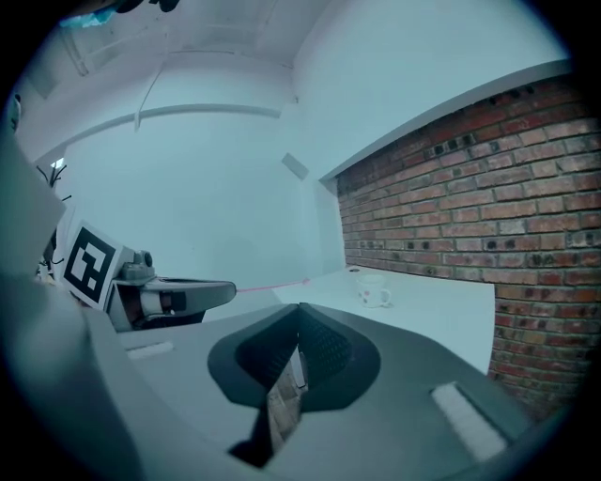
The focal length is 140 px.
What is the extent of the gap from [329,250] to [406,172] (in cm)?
67.6

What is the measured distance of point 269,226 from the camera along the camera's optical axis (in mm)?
945

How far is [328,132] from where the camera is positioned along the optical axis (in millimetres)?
794

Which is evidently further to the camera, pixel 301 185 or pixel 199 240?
pixel 301 185

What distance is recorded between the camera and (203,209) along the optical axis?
779 millimetres

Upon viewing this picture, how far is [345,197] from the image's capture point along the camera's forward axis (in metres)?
0.97

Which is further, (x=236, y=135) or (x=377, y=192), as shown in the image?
(x=236, y=135)

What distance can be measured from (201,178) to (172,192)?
0.690 ft

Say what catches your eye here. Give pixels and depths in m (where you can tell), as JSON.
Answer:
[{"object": "cup", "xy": [375, 289], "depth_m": 0.403}, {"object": "spoon", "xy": [272, 285]}]

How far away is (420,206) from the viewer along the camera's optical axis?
53.2 centimetres

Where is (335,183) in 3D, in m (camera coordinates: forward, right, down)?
(1.037, 0.263, -0.425)

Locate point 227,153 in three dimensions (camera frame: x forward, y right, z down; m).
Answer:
(0.841, -0.516, -0.596)

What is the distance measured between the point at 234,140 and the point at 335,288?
1.17m

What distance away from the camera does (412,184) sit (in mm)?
547

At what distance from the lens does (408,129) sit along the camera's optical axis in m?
0.43

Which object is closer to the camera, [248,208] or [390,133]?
[390,133]

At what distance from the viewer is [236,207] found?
0.86 m

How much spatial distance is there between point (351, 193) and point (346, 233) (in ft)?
0.95
